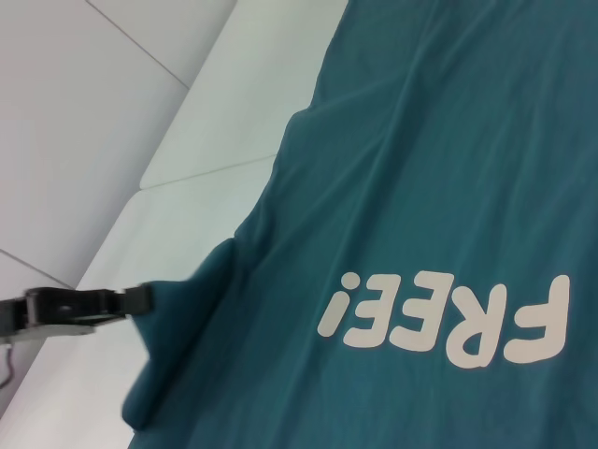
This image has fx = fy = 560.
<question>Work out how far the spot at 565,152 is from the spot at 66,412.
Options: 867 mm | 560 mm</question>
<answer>560 mm</answer>
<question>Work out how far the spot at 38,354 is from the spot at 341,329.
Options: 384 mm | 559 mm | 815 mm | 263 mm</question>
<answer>559 mm</answer>
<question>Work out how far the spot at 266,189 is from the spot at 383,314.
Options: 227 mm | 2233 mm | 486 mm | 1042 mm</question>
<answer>227 mm</answer>
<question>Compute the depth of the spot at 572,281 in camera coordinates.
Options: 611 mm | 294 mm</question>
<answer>294 mm</answer>
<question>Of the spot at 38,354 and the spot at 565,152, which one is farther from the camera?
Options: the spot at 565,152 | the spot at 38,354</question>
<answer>the spot at 38,354</answer>
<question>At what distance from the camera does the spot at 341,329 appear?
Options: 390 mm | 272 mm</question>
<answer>390 mm</answer>
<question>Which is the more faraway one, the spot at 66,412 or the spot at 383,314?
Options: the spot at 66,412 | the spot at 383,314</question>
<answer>the spot at 66,412</answer>
